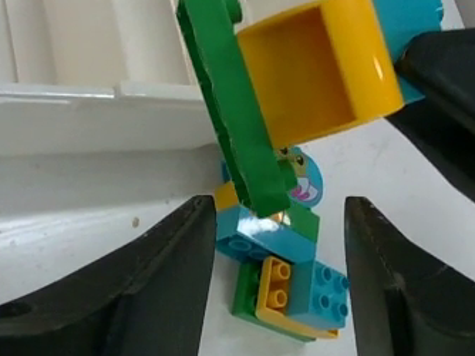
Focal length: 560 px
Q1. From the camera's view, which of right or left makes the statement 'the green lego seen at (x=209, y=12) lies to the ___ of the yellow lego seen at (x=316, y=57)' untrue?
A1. right

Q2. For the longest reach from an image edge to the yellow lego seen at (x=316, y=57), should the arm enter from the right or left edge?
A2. left

